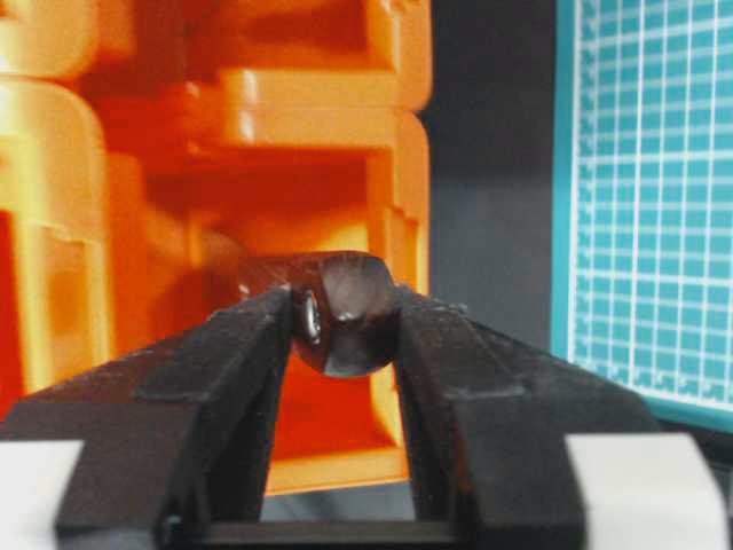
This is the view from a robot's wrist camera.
**Question:** Which one is less deep in the scene, the point at column 322, row 20 or the scraper at column 344, row 312?
**Answer:** scraper at column 344, row 312

**Question:** Which one is less deep in the scene, the point at column 687, row 128 or the point at column 40, row 45?
**Answer:** point at column 40, row 45

**Question:** Which one is less deep in the scene, the point at column 93, row 267 or the point at column 708, row 267?
**Answer:** point at column 93, row 267

**Question:** Depth of the point at column 80, row 258 from the viewer, in m? Round it. Leave out the unit.
**Answer:** 0.15

